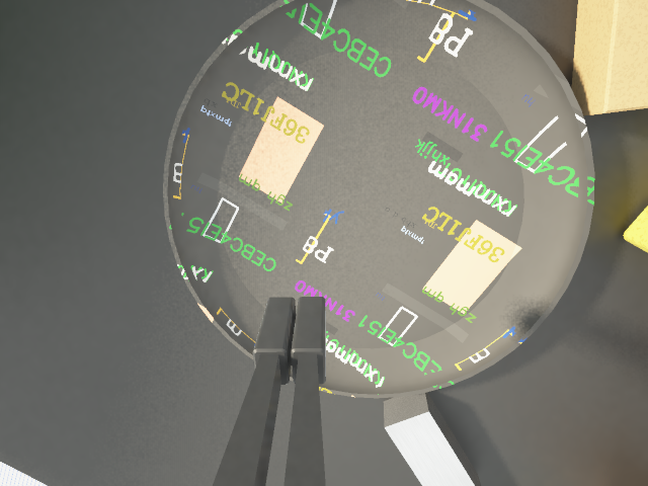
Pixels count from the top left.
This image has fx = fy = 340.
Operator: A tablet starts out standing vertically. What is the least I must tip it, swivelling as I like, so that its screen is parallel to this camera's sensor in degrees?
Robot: 71
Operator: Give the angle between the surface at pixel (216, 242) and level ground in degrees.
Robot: 23
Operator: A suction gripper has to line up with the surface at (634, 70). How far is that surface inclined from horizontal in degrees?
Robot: 0
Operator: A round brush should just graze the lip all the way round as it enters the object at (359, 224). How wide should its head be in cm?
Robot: 17.5
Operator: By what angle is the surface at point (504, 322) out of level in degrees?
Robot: 37
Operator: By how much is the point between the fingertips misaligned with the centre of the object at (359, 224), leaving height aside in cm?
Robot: 1.8
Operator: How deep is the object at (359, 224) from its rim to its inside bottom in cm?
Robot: 1.4
